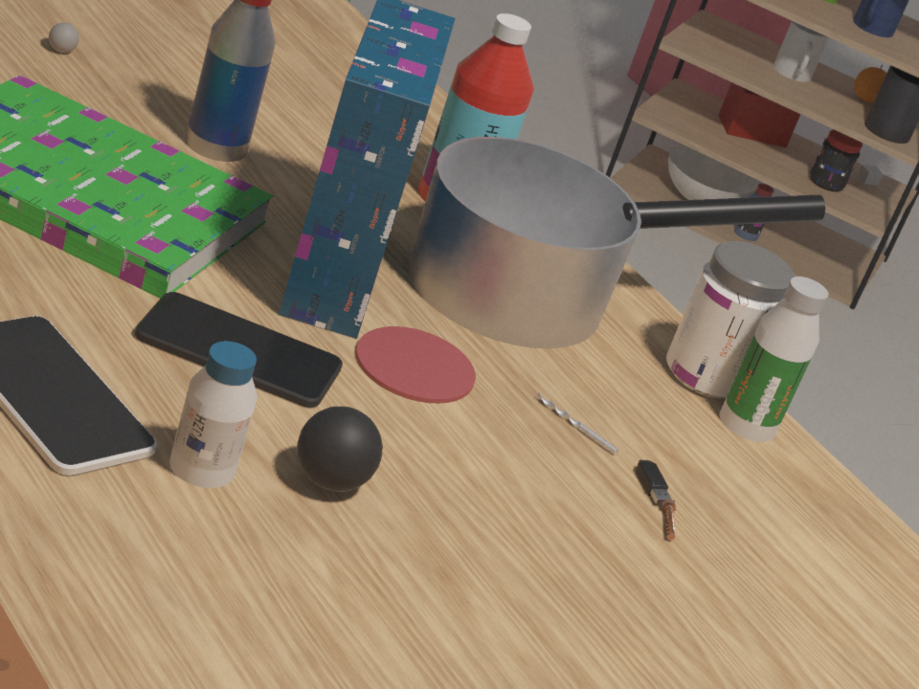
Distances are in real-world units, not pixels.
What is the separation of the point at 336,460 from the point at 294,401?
11.6 centimetres

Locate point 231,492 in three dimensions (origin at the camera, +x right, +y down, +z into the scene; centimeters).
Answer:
(-14.8, 9.6, 122.5)

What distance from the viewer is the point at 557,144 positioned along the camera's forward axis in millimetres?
3600

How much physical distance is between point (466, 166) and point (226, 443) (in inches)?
17.27

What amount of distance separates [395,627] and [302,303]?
331mm

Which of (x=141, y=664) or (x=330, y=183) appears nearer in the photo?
(x=141, y=664)

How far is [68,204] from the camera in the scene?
141.3 cm

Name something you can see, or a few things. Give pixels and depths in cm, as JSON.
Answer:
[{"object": "plug", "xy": [652, 480], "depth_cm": 135.9}]

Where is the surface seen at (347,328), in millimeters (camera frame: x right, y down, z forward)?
(-84, -12, 1417)

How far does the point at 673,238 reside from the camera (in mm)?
3410

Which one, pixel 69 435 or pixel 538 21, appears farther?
pixel 538 21

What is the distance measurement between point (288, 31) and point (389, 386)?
23.50 inches

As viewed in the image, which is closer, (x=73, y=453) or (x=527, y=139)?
(x=73, y=453)

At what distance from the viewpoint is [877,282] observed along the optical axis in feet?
11.491

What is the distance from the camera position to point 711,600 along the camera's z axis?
127.8cm

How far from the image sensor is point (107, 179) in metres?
1.461

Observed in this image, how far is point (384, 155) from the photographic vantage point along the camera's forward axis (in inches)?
52.81

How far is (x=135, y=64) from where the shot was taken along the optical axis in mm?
1696
